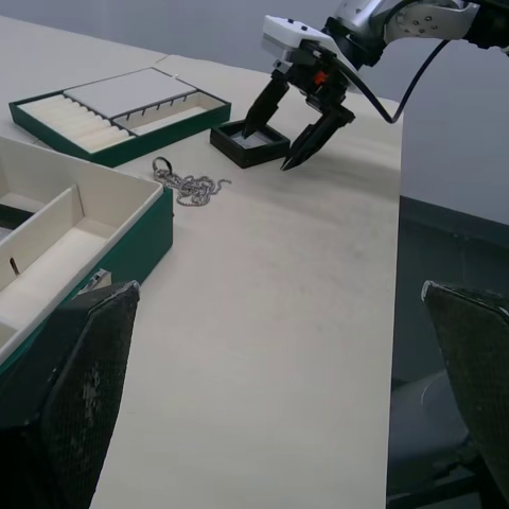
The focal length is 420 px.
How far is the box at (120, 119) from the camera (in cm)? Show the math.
Physical span: about 21.5 cm
Edges: (41, 139), (214, 96)
Span in the image = sqrt((214 - 41)^2 + (139 - 96)^2) = 178 px
Distance = focal length * physical span / span in the image = 420 * 21.5 / 178 = 50.7 cm
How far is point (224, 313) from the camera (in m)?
0.30
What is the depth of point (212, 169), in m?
0.45
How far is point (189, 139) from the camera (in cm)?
48.8
